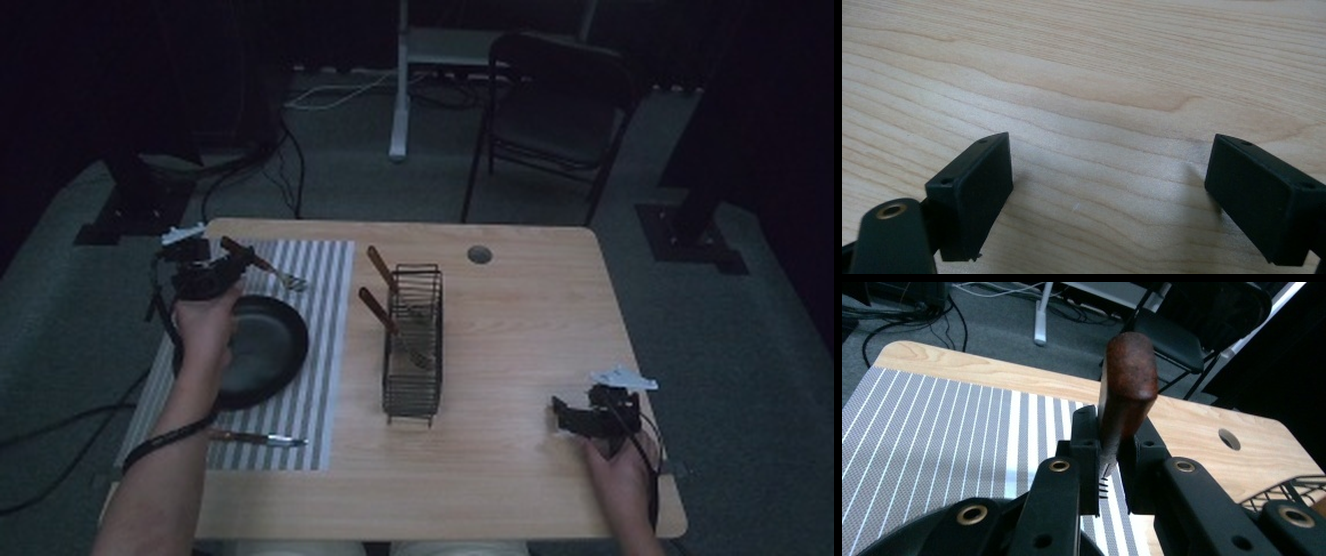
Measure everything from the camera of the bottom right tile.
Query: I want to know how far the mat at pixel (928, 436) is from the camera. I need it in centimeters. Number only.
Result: 24.8
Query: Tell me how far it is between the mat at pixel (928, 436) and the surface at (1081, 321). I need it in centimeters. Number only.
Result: 177.8
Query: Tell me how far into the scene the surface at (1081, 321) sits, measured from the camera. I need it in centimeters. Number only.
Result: 185.4
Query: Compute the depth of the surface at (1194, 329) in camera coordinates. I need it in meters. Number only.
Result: 1.432
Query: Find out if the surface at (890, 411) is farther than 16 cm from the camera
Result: yes
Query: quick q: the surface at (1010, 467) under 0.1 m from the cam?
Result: no
